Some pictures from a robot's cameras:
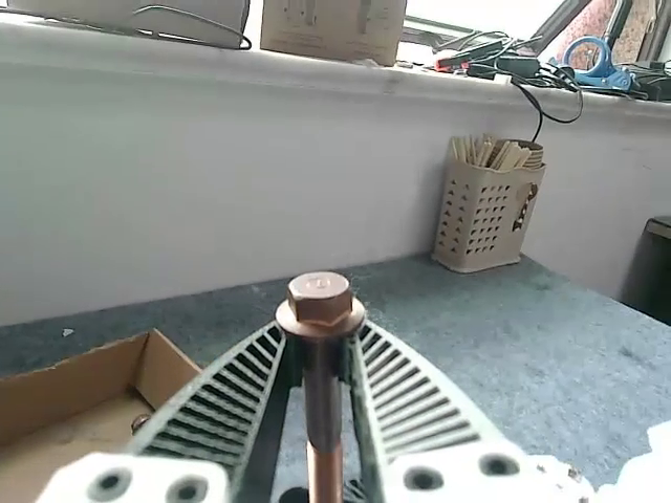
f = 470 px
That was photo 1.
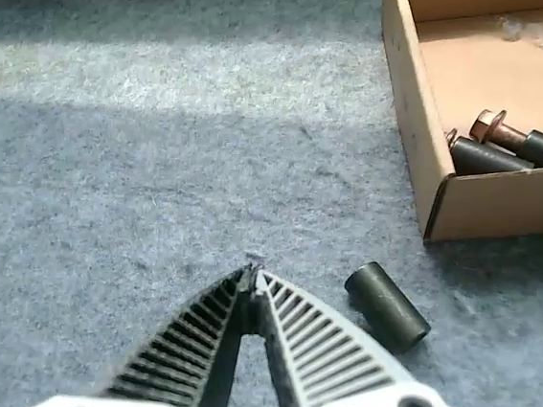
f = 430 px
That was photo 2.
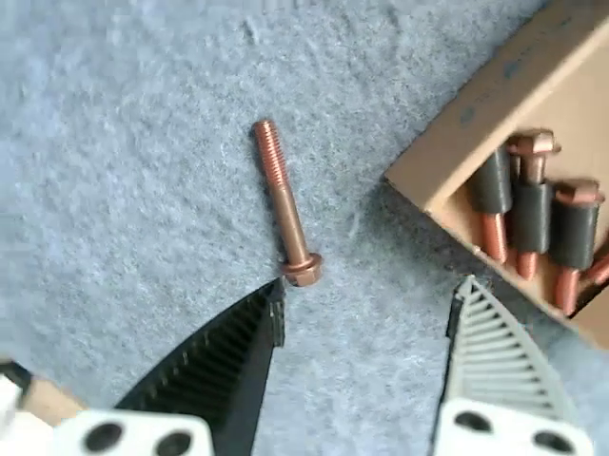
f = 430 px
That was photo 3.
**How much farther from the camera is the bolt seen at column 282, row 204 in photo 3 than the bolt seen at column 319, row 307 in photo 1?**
72 mm

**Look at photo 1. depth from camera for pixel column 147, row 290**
513 mm

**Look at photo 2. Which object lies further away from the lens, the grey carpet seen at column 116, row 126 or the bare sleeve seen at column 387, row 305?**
the grey carpet

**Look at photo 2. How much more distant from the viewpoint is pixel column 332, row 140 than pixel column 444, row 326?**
60 mm

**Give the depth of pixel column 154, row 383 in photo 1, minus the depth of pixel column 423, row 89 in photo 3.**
186 mm

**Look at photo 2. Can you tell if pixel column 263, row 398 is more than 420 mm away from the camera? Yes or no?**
no

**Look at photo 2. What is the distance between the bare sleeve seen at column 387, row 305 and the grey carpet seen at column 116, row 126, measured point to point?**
193 mm

